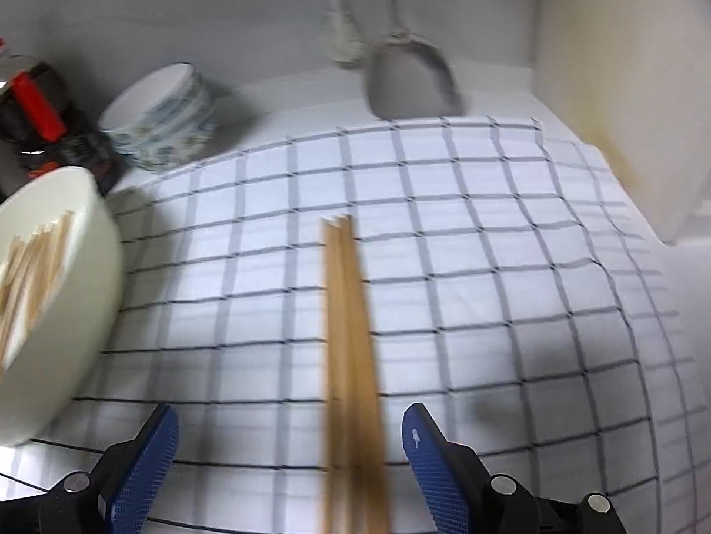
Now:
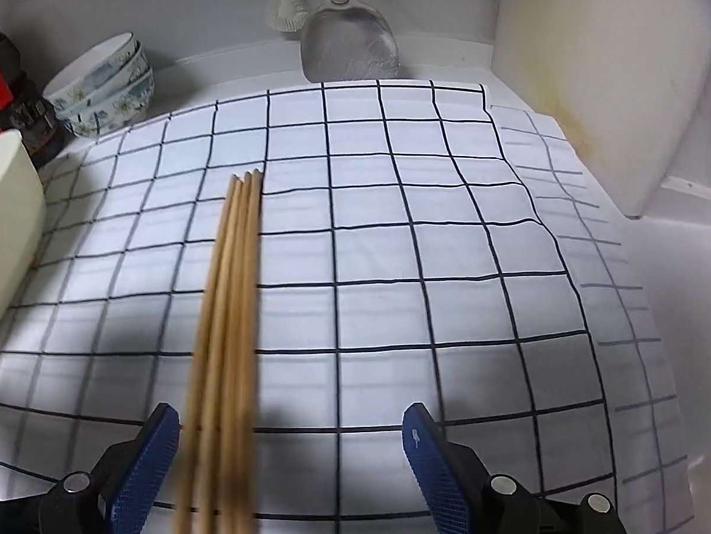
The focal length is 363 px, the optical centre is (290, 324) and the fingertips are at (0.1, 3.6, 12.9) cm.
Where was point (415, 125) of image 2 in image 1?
[483, 165]
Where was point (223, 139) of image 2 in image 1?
[303, 180]
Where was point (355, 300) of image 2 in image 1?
[458, 345]
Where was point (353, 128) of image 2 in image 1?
[428, 170]
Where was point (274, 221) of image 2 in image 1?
[372, 268]
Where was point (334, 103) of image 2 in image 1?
[406, 143]
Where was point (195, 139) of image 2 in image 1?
[275, 179]
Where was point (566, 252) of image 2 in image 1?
[618, 287]
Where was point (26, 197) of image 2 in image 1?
[98, 235]
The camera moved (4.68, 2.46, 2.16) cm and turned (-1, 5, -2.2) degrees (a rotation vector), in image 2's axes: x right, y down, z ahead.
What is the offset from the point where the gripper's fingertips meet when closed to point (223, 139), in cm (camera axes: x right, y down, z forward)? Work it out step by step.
In image 1: (303, 180)
Lens distortion: too large to triangulate
Depth by eye: about 26.9 cm
Right of the camera: about -5.6 cm
Down from the camera: about -15.2 cm
From the fingertips = (right, down, depth) - fingertips = (-5.6, -15.2, 26.9) - (0.1, 3.6, 12.9) = (-5.7, -18.8, 14.0) cm
Is that point where the fingertips would close? no
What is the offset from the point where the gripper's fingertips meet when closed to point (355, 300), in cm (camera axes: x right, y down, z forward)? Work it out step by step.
In image 1: (458, 345)
Lens distortion: too large to triangulate
Depth by eye: about 18.6 cm
Right of the camera = (x - centre x) * depth / focal length = (355 - 290) * 18.6 / 363 = 3.3 cm
Down from the camera = (y - centre y) * depth / focal length = (300 - 324) * 18.6 / 363 = -1.2 cm
From the fingertips = (right, down, depth) - fingertips = (3.3, -1.2, 18.6) - (0.1, 3.6, 12.9) = (3.2, -4.8, 5.7) cm
Is that point where the fingertips would close? no
